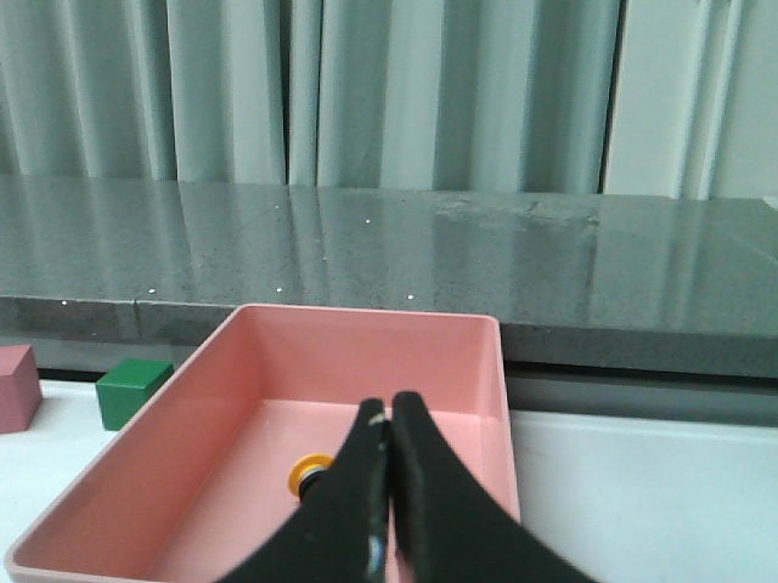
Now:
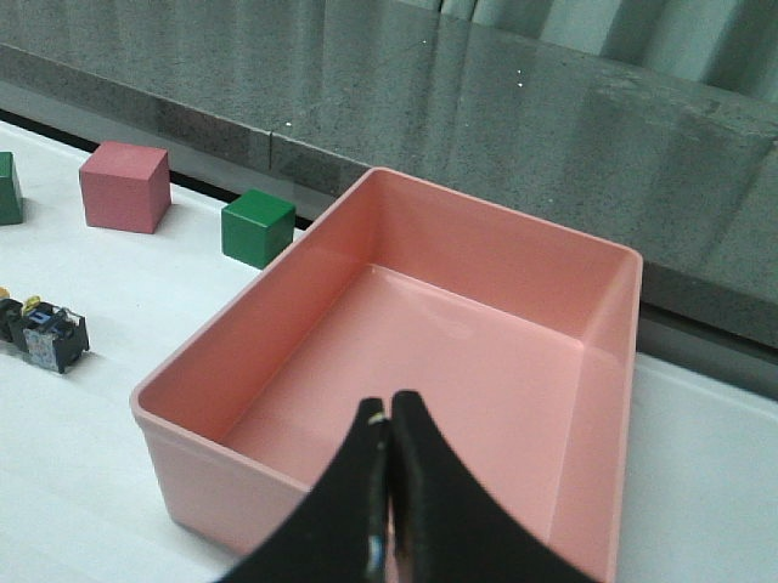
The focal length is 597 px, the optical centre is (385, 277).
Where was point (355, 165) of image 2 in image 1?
[223, 309]
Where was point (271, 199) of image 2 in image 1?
[146, 362]
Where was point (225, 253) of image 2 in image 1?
[107, 428]
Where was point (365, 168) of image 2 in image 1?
[233, 308]
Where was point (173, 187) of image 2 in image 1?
[44, 383]
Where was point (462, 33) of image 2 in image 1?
[310, 195]
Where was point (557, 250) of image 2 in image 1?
[426, 335]
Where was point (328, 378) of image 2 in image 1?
[233, 515]
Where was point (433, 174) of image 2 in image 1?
[300, 299]
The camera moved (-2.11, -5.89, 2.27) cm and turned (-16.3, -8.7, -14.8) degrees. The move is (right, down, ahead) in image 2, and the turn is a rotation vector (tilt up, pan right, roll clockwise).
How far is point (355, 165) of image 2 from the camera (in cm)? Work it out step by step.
Same point in image 1: (223, 309)
Lens distortion: small
With the camera's turn undone = (223, 309) rotated by (16.3, 8.7, 14.8) degrees = (332, 108)
Disparity in y = 108 - 165 = -57 px
Pixels from centre = 108 - 277 = -169 px
Depth = (focal length · move down - pixels from centre · move ahead) / disparity = (597 · (-5.89) - (-169) · 2.27) / (-57) = (-3516.33 - (-383.63)) / (-57) = -3132.7 / (-57) = 55.0 cm
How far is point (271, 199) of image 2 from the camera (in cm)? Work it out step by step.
Same point in image 1: (146, 362)
Lens distortion: small
With the camera's turn undone = (146, 362) rotated by (16.3, 8.7, 14.8) degrees = (251, 142)
Disparity in y = 142 - 199 = -57 px
Pixels from centre = 142 - 277 = -135 px
Depth = (focal length · move down - pixels from centre · move ahead) / disparity = (597 · (-5.89) - (-135) · 2.27) / (-57) = (-3516.33 - (-306.45)) / (-57) = -3209.88 / (-57) = 56.3 cm
